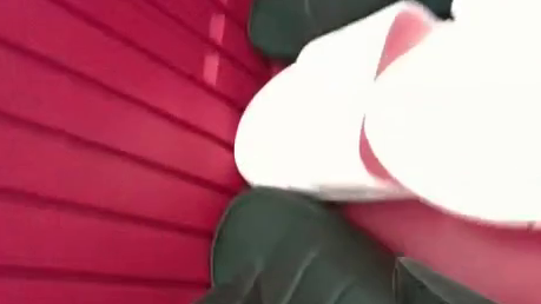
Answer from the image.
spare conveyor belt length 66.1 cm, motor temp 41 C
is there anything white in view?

yes, there is

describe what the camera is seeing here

A blurry close-up of overexposed white rounded shapes and dark green rounded pieces against a red surface with parallel dark lines.

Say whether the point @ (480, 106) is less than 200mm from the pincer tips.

yes

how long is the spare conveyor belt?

The spare conveyor belt is 66.1 cm long.

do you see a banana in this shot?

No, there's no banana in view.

